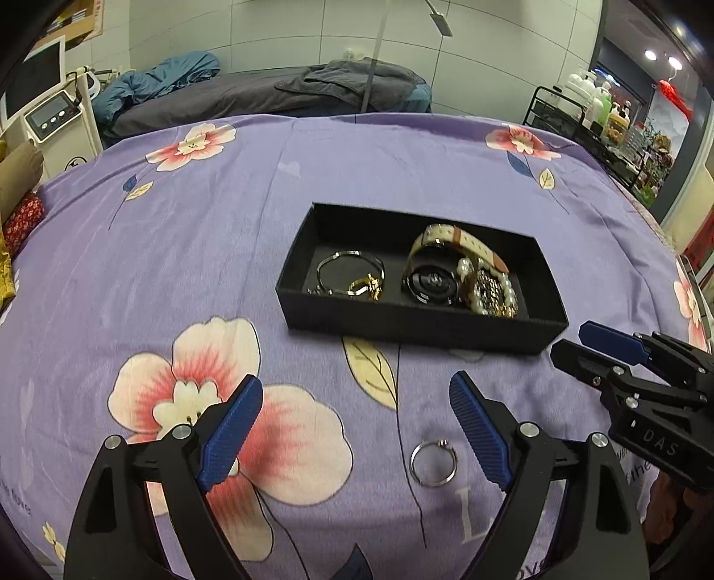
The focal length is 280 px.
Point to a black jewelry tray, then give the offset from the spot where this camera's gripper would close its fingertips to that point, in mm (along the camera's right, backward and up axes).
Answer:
(415, 328), offset (37, -38, 17)

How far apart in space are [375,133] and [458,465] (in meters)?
0.46

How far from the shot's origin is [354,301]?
0.16m

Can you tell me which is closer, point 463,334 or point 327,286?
point 463,334

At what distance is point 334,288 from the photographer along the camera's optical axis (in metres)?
0.21

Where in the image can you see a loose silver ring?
(434, 462)

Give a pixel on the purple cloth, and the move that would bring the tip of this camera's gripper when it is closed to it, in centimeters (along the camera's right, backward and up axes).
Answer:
(179,250), offset (-16.9, -8.8, 8.2)

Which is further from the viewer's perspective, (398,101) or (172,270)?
(398,101)

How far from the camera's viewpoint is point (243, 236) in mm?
236

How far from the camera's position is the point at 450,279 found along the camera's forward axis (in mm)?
212

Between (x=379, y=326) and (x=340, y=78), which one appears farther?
(x=340, y=78)

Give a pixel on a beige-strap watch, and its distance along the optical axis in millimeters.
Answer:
(451, 263), 229 millimeters

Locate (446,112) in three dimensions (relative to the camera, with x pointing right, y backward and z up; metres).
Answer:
(0.450, -1.079, 0.939)

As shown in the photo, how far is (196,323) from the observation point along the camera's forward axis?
0.18 meters

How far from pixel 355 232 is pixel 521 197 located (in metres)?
0.26

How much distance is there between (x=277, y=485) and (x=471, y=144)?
1.719 ft

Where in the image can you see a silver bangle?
(350, 266)

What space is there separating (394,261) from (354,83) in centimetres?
64.9

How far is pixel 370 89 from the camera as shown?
22.81 inches

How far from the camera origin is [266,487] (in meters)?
0.12

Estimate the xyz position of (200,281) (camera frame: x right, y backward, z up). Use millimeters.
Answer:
(-130, -200, 15)

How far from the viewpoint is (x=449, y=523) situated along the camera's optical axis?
0.11m
